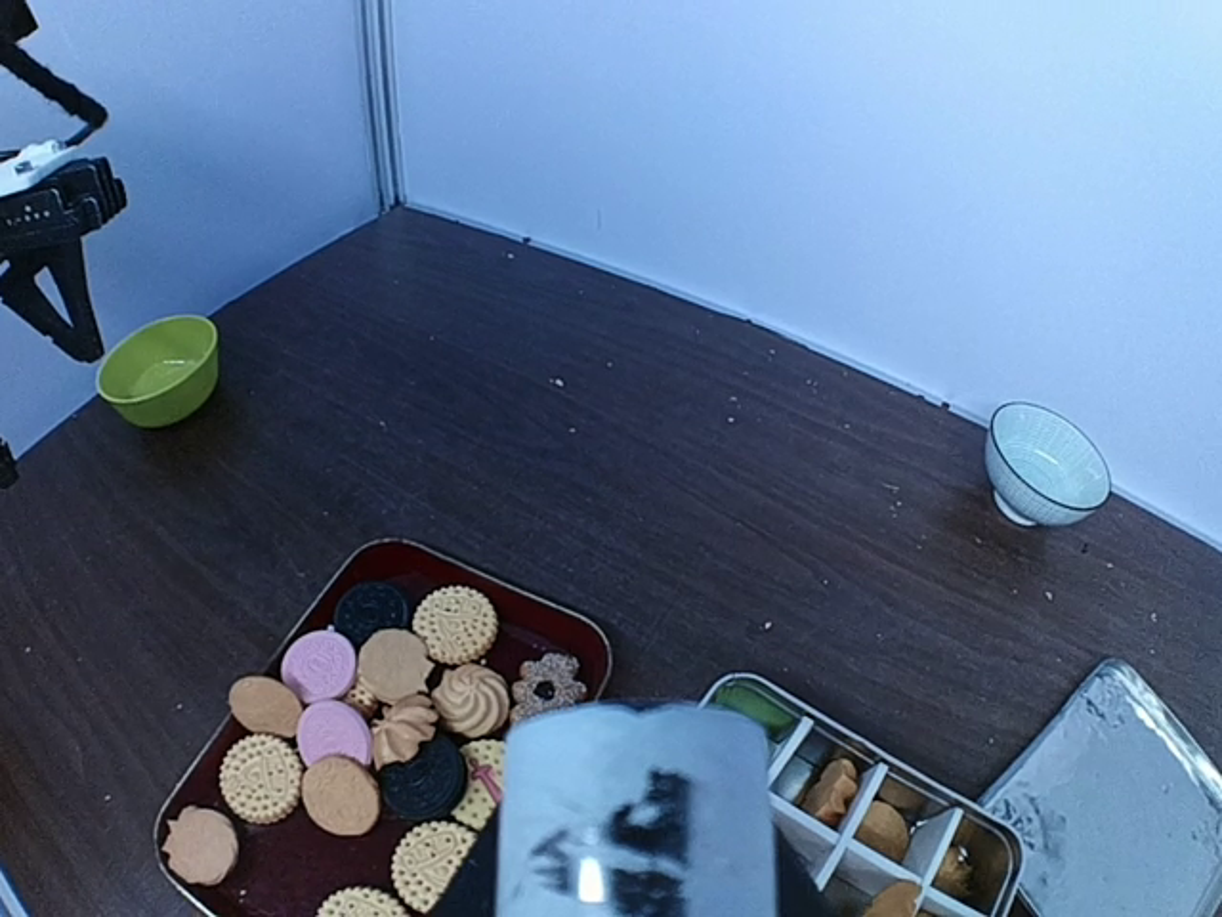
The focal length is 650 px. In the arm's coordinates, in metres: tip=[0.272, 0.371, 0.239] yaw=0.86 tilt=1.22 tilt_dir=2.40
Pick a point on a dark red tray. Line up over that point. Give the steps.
Dark red tray: at (291, 864)
Where the gripper would land: (631, 800)
Gap right in the picture ~ -0.150 m
Gap up in the picture ~ 0.009 m (measured parallel to the ground, though from here the point appears below the landing spot)
Picture right, in the arm's axes = (cos(yaw), sin(yaw)) = (cos(0.86), sin(0.86)) = (0.652, 0.758)
Picture up, in the arm's axes = (-sin(yaw), cos(yaw)) = (-0.758, 0.652)
Move = gap right * picture right + gap up * picture up = -0.150 * (0.652, 0.758) + 0.009 * (-0.758, 0.652) = (-0.105, -0.108) m
New position = tip + move = (0.272, 0.371) + (-0.105, -0.108) = (0.167, 0.263) m
Length of the move = sqrt((-0.105)**2 + (-0.108)**2) = 0.151 m
Lined up before moving (within 0.02 m)? 0.151 >= 0.02, so no
